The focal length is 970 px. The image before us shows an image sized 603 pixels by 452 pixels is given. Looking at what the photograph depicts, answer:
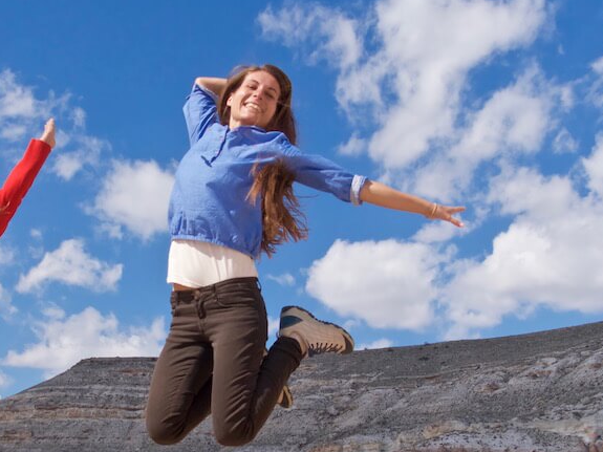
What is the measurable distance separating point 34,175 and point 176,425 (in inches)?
84.5

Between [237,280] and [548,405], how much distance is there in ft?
196

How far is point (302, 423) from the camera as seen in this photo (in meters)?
75.0

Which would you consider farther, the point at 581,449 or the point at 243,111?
the point at 581,449

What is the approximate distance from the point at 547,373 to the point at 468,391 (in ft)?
19.1

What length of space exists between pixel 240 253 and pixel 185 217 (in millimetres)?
444

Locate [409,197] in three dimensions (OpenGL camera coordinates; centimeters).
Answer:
(61, 16, -571)

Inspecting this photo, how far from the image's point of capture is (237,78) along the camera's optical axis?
7.01 metres

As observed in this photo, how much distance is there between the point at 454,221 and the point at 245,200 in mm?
1512

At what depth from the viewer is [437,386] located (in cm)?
7539

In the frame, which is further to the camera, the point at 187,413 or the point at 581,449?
the point at 581,449

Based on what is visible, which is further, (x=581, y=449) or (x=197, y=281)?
(x=581, y=449)

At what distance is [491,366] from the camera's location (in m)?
74.4

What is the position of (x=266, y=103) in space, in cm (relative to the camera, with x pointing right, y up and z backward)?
(-24, 83, -677)

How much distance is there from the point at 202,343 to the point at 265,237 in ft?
3.39

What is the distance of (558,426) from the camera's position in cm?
5978

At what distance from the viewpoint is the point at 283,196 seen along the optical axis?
6687 mm

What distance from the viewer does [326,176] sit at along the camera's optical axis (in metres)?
6.03

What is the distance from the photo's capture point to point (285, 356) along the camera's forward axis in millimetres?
6494

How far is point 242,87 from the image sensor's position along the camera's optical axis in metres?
6.80

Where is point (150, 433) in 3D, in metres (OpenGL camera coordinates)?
(-1.01, -1.39, -6.37)
